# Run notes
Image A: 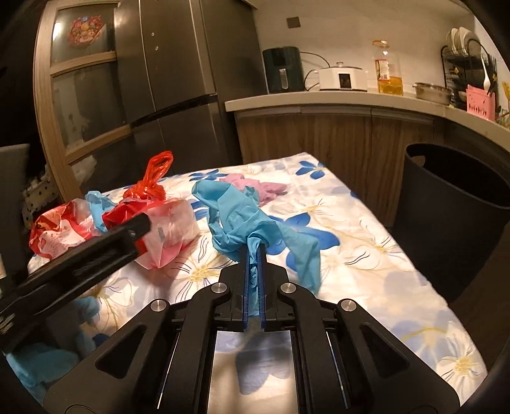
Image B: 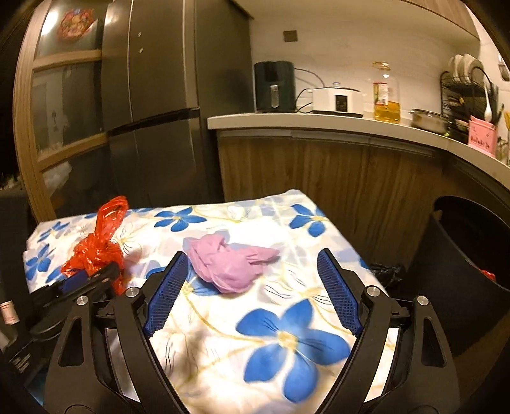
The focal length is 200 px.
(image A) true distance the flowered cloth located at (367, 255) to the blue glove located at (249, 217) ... 140 millimetres
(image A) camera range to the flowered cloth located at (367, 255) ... 174 millimetres
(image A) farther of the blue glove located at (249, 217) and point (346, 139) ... Point (346, 139)
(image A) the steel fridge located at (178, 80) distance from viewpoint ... 707 millimetres
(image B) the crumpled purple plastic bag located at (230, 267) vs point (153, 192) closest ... The crumpled purple plastic bag located at (230, 267)
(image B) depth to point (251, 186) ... 830 millimetres
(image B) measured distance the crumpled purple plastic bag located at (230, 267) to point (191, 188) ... 660 millimetres
